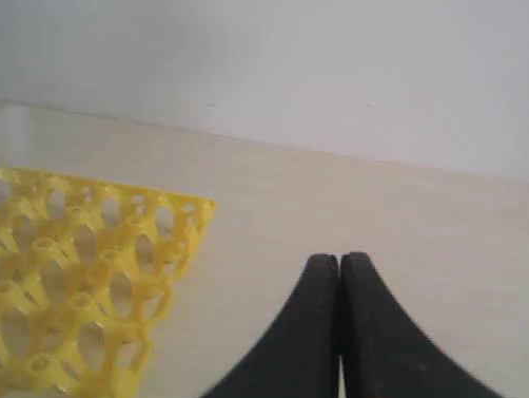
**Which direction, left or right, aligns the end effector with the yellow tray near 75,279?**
left

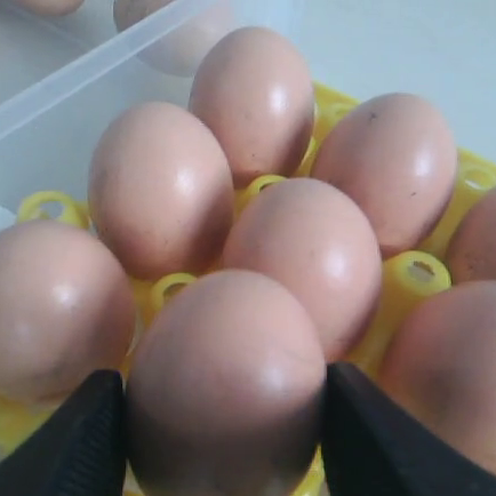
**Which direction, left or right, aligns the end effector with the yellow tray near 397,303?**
right

